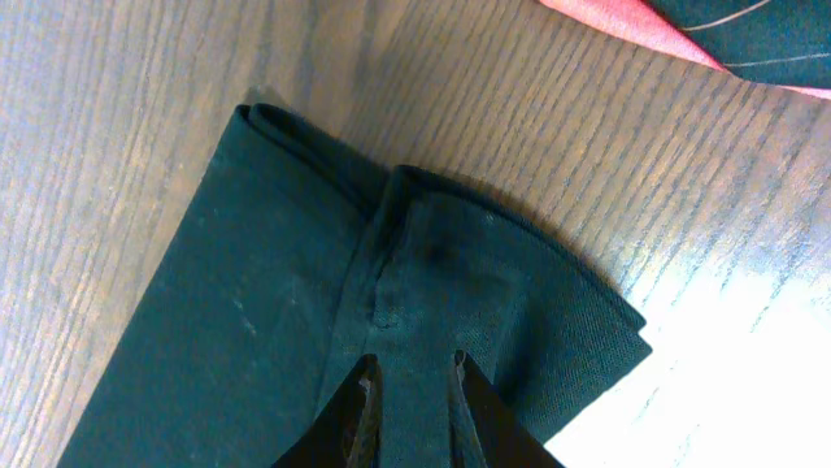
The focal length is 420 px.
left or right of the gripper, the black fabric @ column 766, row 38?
Right.

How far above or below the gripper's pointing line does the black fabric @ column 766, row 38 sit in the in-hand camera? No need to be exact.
7 cm up.

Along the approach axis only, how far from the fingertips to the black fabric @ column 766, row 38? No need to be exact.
5 cm.

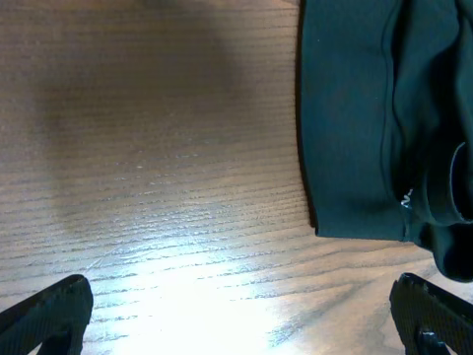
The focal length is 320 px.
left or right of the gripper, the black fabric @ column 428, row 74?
Right.

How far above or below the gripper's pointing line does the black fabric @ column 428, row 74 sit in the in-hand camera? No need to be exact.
4 cm up.

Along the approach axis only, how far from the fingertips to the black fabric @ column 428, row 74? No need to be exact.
15 cm.

